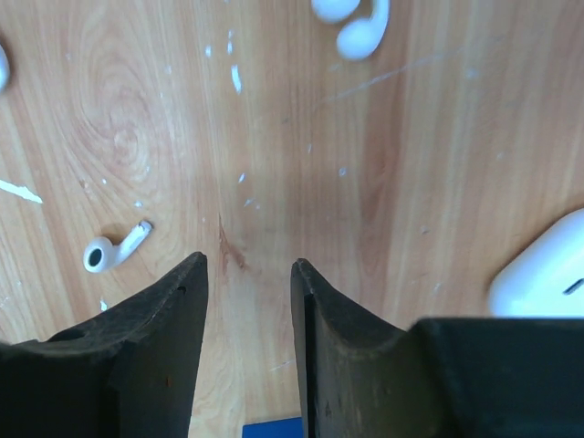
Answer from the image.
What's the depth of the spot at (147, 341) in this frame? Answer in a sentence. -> Seen from the camera, the spot at (147, 341) lies at a depth of 7.4 centimeters.
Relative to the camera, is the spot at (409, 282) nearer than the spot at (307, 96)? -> No.
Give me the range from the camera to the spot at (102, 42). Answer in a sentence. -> From the lens, the spot at (102, 42) is about 13.1 centimeters away.
